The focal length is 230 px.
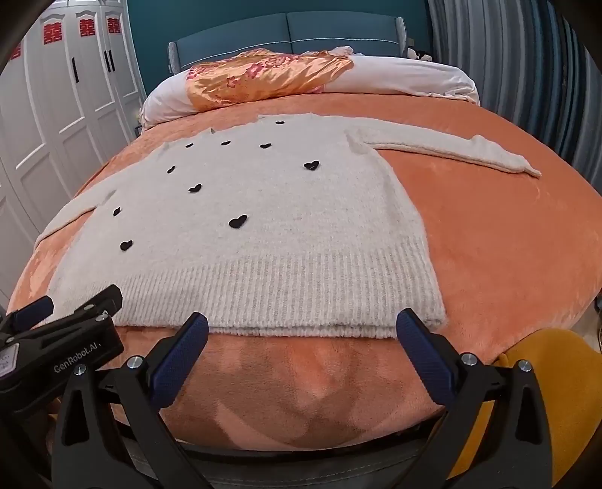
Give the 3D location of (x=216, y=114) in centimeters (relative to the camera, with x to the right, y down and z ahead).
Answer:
(-31.5, -49.1, 73.1)

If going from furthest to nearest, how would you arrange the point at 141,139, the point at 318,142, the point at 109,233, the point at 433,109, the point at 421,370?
the point at 141,139 → the point at 433,109 → the point at 318,142 → the point at 109,233 → the point at 421,370

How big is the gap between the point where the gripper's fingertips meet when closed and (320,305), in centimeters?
2.4

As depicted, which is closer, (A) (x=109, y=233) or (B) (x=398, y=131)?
(A) (x=109, y=233)

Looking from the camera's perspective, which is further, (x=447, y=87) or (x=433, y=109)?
(x=447, y=87)

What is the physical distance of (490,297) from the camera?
0.140m

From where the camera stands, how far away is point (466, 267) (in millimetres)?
164

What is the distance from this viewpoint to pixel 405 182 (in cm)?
26.0

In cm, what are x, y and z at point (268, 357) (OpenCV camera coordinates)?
(-2.1, 7.3, 13.8)

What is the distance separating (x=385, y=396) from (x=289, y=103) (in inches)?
31.73

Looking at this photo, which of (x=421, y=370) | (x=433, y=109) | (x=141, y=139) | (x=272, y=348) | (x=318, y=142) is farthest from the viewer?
(x=141, y=139)

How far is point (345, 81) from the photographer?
2.451 feet

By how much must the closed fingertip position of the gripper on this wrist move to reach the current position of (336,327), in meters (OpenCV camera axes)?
(0.022, 0.016, 0.011)

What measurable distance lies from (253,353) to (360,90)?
3.226 ft

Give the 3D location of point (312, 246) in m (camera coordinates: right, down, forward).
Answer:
(0.009, 0.001, 0.186)

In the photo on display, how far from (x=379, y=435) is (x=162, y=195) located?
37.5cm

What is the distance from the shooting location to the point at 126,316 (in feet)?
0.509

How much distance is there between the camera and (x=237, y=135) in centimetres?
44.1

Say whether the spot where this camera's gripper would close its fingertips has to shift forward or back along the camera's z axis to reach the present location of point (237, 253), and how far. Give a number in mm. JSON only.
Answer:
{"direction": "forward", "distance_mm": 63}

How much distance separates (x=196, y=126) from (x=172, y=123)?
299 mm

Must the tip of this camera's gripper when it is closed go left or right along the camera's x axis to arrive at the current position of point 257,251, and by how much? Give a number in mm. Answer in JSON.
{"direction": "left", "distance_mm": 37}

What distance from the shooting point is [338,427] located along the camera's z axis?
0.104 metres

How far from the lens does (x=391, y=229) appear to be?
183 millimetres

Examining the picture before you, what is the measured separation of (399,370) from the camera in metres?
0.124

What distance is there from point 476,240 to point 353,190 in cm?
14.1

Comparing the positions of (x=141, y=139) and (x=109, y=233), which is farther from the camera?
(x=141, y=139)

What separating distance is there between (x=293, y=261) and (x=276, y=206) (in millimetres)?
78
